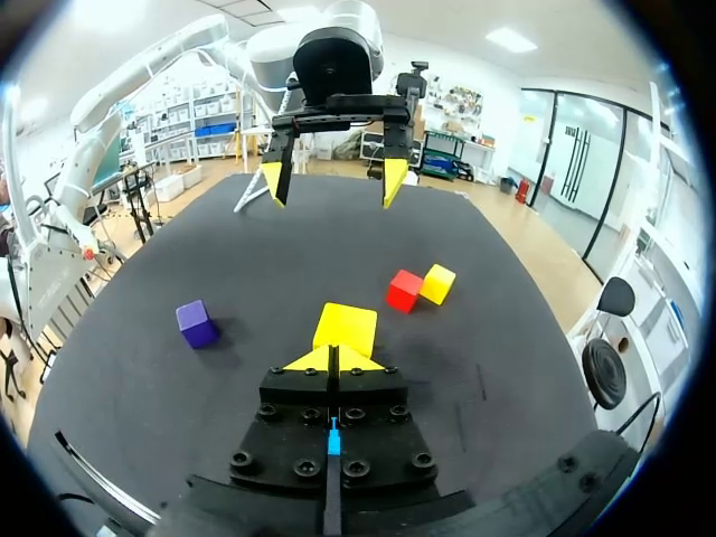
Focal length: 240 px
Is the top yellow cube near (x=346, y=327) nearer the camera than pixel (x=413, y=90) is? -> Yes
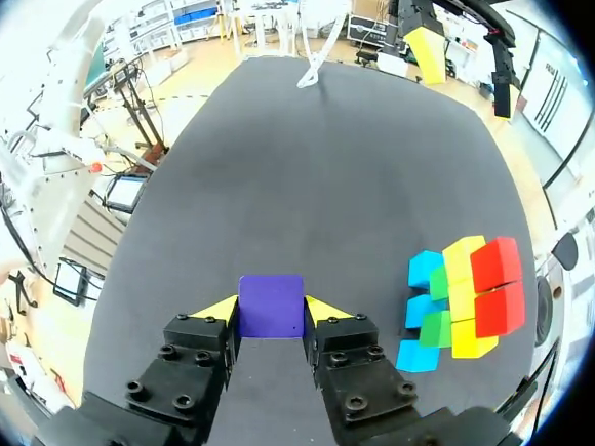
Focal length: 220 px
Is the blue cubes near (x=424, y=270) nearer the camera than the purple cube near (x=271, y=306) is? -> No
